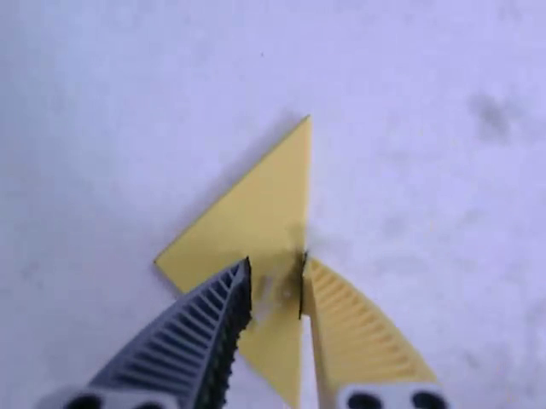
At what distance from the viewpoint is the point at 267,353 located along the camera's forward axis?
12.7cm

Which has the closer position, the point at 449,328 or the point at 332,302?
the point at 332,302

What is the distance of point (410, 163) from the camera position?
0.401 ft

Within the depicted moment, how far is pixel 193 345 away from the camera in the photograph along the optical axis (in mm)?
89

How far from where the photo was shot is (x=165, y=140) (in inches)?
4.80

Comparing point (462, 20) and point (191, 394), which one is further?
point (462, 20)

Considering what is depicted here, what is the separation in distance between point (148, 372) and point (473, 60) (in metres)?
0.125

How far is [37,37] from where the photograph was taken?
0.119m

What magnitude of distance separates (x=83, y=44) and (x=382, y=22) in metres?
0.092

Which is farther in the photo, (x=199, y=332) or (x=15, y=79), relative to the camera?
(x=15, y=79)

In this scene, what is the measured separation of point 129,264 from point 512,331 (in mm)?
128

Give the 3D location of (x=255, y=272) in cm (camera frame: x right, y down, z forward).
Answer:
(-0.6, 2.2, 12.4)

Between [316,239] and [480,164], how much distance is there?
0.057m

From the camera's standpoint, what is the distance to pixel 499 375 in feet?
0.423

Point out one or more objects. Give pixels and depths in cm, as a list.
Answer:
- yellow triangle [257, 214]: 12.3 cm

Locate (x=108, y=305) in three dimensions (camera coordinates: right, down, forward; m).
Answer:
(-0.054, 0.033, 0.127)

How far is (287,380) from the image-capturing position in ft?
0.424

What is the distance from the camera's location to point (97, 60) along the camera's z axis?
0.120 meters
